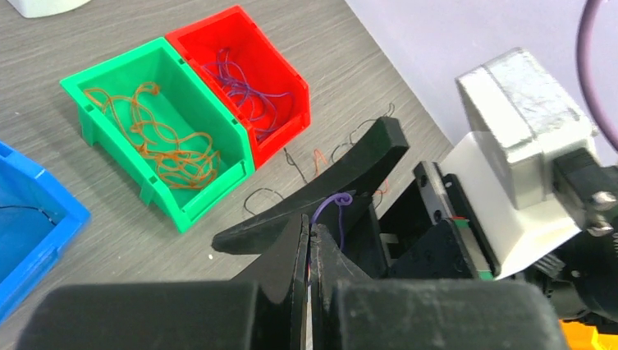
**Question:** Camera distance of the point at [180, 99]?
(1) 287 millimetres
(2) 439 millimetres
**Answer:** (2)

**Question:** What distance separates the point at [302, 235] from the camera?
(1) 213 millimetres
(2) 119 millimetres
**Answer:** (2)

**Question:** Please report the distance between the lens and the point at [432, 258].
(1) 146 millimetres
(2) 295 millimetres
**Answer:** (1)

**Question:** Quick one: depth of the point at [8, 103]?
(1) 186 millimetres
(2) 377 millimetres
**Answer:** (2)

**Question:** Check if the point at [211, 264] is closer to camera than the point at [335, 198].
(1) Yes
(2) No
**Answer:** (2)

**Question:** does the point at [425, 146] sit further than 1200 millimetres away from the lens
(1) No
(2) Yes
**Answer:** (1)

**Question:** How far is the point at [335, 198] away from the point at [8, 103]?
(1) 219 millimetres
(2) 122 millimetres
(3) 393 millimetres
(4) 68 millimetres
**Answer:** (3)

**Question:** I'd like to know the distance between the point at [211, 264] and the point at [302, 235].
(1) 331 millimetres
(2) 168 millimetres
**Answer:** (1)

